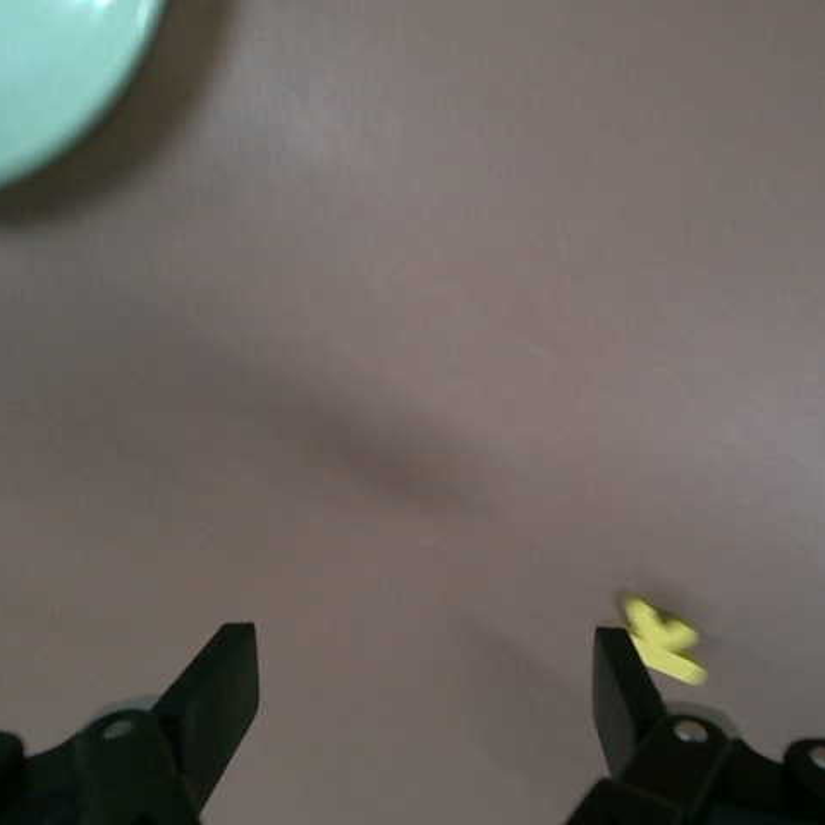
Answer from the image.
**Question:** Should the end effector go left or right so it's aligned with the yellow letter seen at (x=664, y=640)?
a. left b. right
**Answer:** b

**Question:** What translation of the gripper, in its own frame, lands the fingertips on the green plate seen at (x=14, y=86)?
a. 14.7cm left / 17.2cm up / 8.1cm forward b. 14.7cm right / 17.2cm down / 8.1cm forward c. 14.7cm right / 17.2cm up / 8.1cm forward d. 14.7cm left / 17.2cm down / 8.1cm forward
**Answer:** a

**Question:** How far away along the pointing direction is the yellow letter seen at (x=664, y=640) from the gripper fingertips?
a. 4.6cm b. 2.7cm c. 7.9cm
**Answer:** c

